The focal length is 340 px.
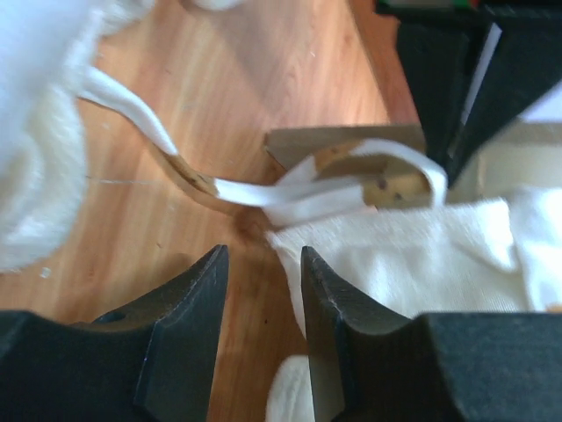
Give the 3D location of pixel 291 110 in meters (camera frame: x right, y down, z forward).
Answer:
(0.009, -0.071, 0.246)

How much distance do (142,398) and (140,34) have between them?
125 millimetres

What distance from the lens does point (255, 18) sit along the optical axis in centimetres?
19.7

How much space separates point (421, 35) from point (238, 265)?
0.145 m

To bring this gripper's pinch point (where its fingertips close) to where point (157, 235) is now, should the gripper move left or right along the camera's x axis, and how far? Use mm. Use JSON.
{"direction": "left", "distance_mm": 45}

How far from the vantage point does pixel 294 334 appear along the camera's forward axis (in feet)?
0.910

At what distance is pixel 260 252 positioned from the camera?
0.222 metres

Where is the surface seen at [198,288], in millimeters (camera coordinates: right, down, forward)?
(-22, 22, 94)

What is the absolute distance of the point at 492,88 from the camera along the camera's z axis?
0.353 ft

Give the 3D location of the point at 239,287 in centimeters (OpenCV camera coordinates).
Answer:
(-2.3, 4.6, 20.2)

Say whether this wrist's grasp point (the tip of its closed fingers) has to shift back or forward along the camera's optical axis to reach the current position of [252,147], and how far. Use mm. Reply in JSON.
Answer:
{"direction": "forward", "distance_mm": 56}

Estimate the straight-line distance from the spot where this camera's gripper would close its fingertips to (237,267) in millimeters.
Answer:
55

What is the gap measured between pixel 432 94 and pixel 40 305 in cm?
14.7

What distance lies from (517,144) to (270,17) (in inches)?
6.18

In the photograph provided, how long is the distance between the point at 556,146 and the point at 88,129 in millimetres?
187

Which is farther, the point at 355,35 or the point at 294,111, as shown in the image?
the point at 355,35

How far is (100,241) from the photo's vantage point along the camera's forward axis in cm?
12.1

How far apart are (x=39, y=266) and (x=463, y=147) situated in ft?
0.505

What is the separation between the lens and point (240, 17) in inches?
7.28

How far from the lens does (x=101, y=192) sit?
0.394ft

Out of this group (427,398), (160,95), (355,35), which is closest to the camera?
(427,398)

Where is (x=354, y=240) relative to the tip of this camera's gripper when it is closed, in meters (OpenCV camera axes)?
(0.039, -0.006, 0.000)

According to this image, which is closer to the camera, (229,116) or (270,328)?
(229,116)

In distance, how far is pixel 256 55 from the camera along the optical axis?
202mm

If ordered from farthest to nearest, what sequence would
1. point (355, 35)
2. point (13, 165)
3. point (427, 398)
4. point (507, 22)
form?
point (355, 35) > point (507, 22) > point (13, 165) > point (427, 398)

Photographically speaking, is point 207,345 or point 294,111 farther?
point 294,111

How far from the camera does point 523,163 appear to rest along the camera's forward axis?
0.523 feet
